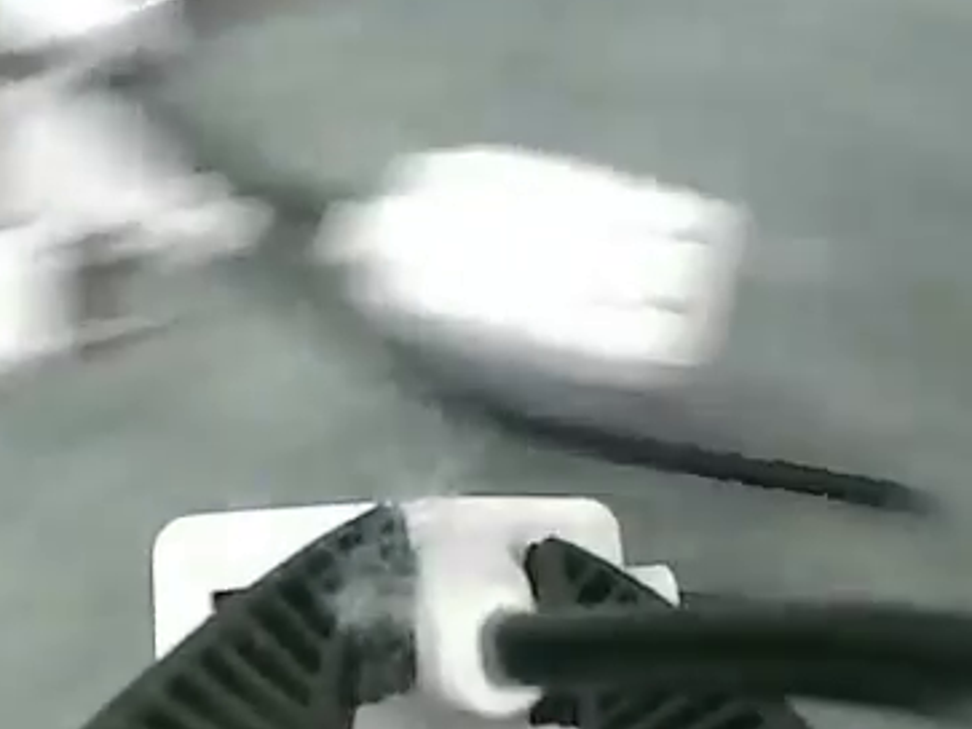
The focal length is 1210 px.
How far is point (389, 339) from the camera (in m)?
0.205
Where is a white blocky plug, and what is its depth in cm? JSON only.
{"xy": [577, 272], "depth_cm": 18.9}
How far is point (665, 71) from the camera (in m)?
0.222
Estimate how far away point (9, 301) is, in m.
0.191
